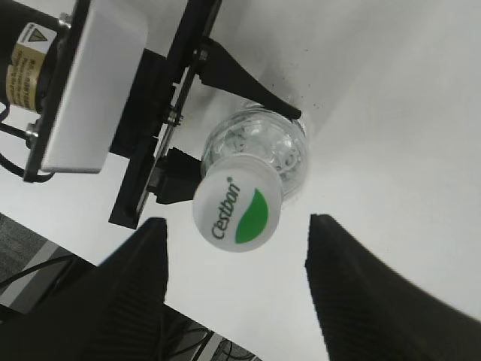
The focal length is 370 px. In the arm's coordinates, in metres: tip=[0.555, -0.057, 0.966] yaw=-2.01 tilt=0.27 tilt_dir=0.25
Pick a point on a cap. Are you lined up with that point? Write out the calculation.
Cap: at (238, 213)
Where the gripper would land: (242, 233)
Error right in the picture ~ -0.002 m
Error up in the picture ~ 0.007 m
Picture right, in the arm's axes = (cos(yaw), sin(yaw)) = (cos(-2.01), sin(-2.01)) = (-0.425, -0.905)
Picture up, in the arm's axes = (-sin(yaw), cos(yaw)) = (0.905, -0.425)
Move = error right * picture right + error up * picture up = -0.002 * (-0.425, -0.905) + 0.007 * (0.905, -0.425) = (0.007, -0.001) m
Goal = tip + move = (0.555, -0.057) + (0.007, -0.001) = (0.562, -0.058) m
Length of the move = sqrt(0.007**2 + (-0.001)**2) = 0.007 m
Lined up (within 0.02 m)? 0.007 < 0.02, so yes
